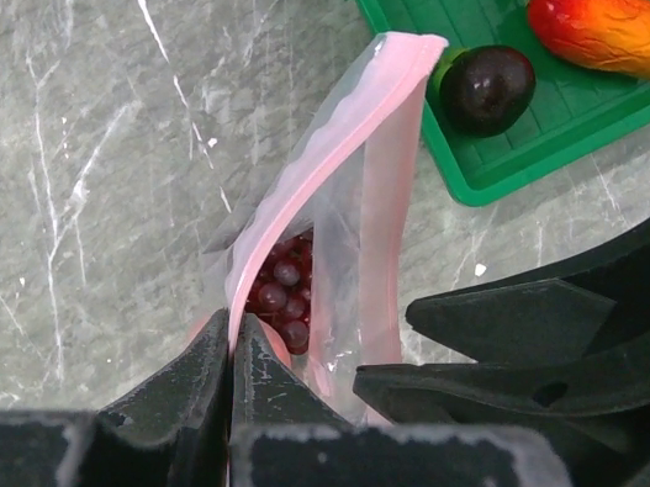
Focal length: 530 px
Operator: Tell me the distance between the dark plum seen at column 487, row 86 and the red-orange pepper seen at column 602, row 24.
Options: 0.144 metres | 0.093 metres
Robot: 0.093 metres
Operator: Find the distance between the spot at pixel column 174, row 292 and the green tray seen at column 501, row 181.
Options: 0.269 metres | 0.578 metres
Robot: 0.269 metres
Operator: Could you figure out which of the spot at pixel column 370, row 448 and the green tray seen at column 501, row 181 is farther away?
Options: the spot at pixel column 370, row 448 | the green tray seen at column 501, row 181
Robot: the green tray seen at column 501, row 181
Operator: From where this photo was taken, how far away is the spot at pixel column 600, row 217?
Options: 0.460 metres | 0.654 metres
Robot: 0.460 metres
